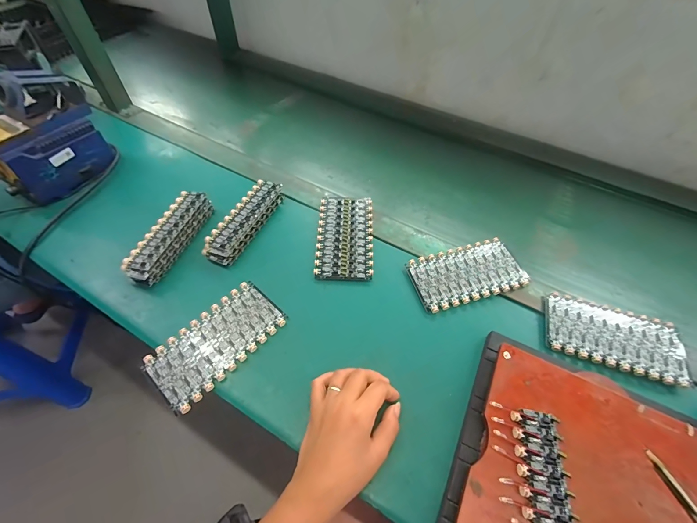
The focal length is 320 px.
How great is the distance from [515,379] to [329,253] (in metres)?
0.29

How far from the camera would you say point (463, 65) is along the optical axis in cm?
69.9

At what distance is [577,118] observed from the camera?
673mm

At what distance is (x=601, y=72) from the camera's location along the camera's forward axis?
1.998 feet

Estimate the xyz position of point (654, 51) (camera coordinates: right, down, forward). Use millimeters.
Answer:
(517, -354, 548)

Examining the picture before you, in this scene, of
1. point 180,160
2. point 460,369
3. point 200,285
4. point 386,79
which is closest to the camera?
point 460,369

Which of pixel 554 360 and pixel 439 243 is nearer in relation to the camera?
pixel 554 360

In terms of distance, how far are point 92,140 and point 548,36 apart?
0.82 metres

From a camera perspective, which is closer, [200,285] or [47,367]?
[200,285]

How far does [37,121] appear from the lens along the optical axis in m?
0.53

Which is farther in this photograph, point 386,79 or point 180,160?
point 386,79

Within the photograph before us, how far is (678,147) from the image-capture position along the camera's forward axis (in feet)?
2.06

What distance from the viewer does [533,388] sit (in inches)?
14.06

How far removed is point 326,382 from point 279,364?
7.4 centimetres

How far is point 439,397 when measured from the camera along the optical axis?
0.38 meters

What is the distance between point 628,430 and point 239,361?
0.43 m

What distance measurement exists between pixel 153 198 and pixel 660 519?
77.3 centimetres

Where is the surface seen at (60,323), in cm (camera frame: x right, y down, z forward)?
(-104.4, 22.5, 117.6)

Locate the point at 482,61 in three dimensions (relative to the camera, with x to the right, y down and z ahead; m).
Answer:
(0.275, -0.411, 0.668)

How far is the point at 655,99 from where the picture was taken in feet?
1.96

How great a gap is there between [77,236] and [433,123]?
710 mm

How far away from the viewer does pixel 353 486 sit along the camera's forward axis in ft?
0.99

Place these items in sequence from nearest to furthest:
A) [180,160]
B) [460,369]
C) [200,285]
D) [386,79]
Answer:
1. [460,369]
2. [200,285]
3. [180,160]
4. [386,79]
